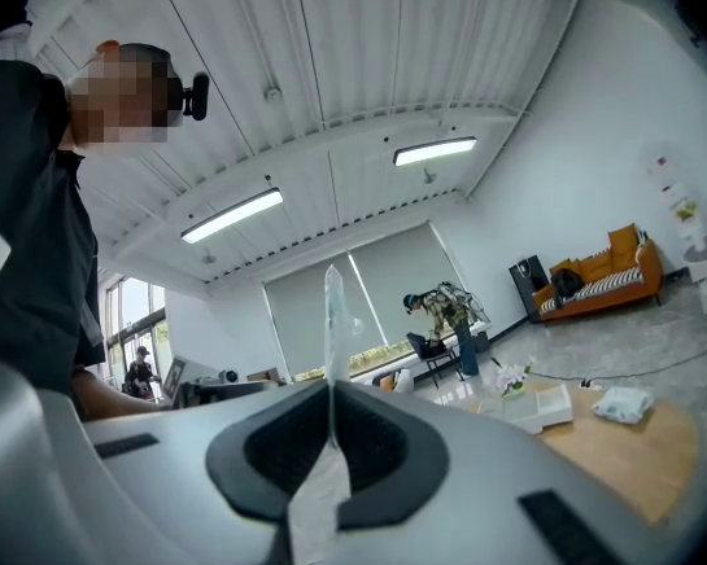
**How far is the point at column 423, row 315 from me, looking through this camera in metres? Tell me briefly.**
Somewhere near 3.45m.

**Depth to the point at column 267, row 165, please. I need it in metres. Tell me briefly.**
Roughly 1.62m from the viewpoint.

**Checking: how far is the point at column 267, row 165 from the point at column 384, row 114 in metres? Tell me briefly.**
Close to 1.33m.

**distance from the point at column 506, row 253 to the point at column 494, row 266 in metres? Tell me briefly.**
Looks like 0.35m.

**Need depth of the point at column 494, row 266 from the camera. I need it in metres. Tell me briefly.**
3.44m, roughly.

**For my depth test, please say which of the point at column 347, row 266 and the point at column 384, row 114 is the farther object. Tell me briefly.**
The point at column 347, row 266.

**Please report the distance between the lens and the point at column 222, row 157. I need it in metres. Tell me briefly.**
It's 1.44m away.

